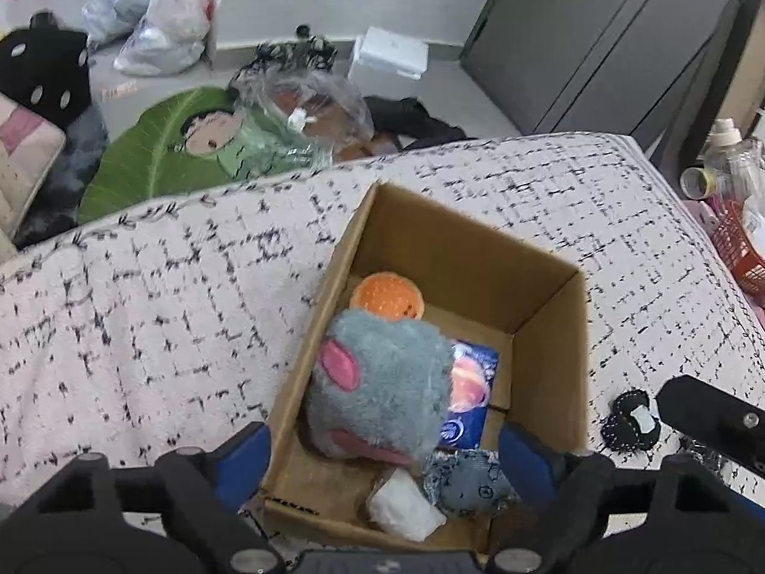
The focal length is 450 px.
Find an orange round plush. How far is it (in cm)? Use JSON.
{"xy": [388, 296], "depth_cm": 29.5}
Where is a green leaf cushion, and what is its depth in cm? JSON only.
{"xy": [149, 160], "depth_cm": 85.9}
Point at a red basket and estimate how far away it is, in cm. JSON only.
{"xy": [757, 250], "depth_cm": 53.7}
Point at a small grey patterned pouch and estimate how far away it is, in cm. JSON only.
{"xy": [466, 484], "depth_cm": 23.4}
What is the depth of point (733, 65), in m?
0.496
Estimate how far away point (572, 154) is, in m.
0.504
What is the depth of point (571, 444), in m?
0.226
